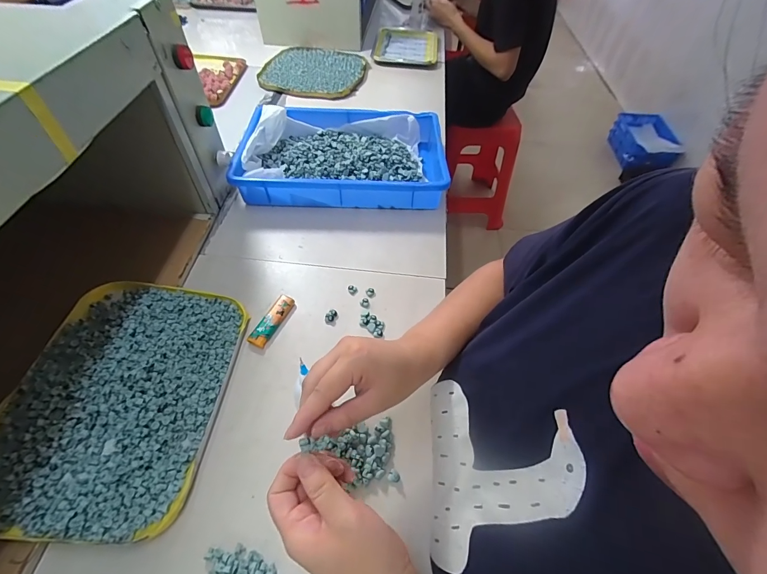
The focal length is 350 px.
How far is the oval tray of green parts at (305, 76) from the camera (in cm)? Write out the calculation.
Edge pixels: (261, 68), (364, 76)
Physical size ≈ 27.3 cm
Size in the image = √((364 - 261)² + (76 - 68)²) = 103 px
Depth = focal length · physical size / size in the image = 350 · 27.3 / 103 = 92.8 cm
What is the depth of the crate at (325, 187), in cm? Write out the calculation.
Edge pixels: (228, 168), (449, 173)
Physical size ≈ 40.9 cm
Size in the image = √((449 - 228)² + (173 - 168)²) = 221 px
Depth = focal length · physical size / size in the image = 350 · 40.9 / 221 = 64.8 cm
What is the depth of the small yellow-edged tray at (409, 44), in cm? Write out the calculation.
Edge pixels: (374, 44), (438, 48)
Physical size ≈ 19.1 cm
Size in the image = √((438 - 374)² + (48 - 44)²) = 64 px
Depth = focal length · physical size / size in the image = 350 · 19.1 / 64 = 104.5 cm
